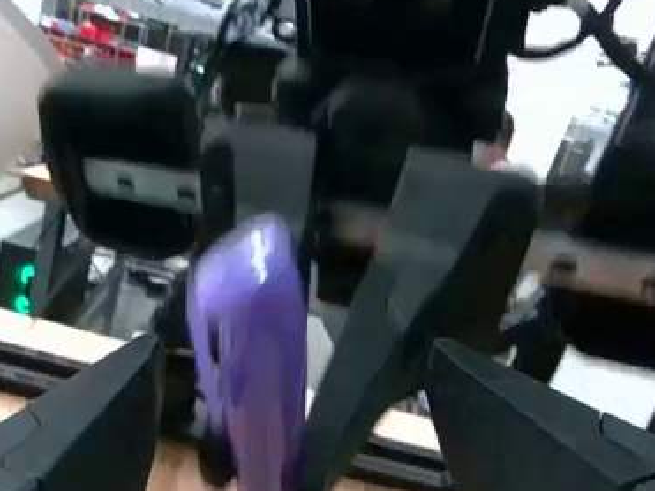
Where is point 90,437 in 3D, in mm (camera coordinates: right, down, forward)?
(-28, 23, 64)

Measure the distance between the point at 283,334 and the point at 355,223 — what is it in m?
0.09

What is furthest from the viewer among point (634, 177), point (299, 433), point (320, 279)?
point (320, 279)

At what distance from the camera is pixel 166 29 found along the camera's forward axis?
370.5 cm

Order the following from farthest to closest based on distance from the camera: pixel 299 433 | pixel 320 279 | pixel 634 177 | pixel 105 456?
1. pixel 320 279
2. pixel 634 177
3. pixel 299 433
4. pixel 105 456

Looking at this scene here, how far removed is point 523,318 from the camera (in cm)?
60.0

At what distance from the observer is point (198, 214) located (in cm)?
18.4

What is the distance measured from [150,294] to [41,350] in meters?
2.10

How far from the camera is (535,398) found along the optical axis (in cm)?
8.5

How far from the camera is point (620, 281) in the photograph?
5.78 inches

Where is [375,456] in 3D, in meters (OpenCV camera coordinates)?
(0.053, 0.245, 0.664)

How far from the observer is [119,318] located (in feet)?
7.86

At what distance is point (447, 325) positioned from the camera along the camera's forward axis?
13.9 centimetres

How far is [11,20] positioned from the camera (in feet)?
1.31

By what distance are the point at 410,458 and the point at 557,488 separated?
652 mm

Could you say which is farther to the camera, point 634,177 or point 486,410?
point 634,177

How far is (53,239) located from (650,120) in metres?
1.58

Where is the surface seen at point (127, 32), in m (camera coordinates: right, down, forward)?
(-1.379, -1.467, 3.848)

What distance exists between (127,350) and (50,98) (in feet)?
0.30

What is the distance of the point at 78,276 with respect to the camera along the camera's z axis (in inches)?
82.28

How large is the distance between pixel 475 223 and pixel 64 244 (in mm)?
1844

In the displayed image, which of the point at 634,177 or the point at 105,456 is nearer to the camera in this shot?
the point at 105,456

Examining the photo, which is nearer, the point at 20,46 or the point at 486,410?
the point at 486,410
